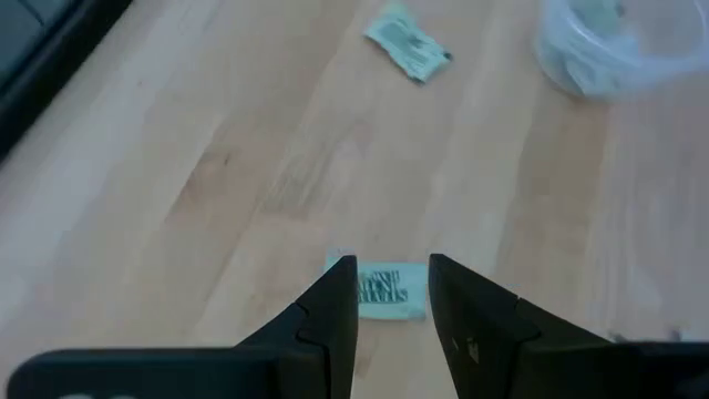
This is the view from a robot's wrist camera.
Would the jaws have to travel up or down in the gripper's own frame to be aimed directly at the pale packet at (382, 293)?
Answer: The gripper should go down.
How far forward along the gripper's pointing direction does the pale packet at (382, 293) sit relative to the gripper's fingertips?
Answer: Looks like 2.6 inches.
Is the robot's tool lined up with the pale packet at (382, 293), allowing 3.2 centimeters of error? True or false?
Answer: false
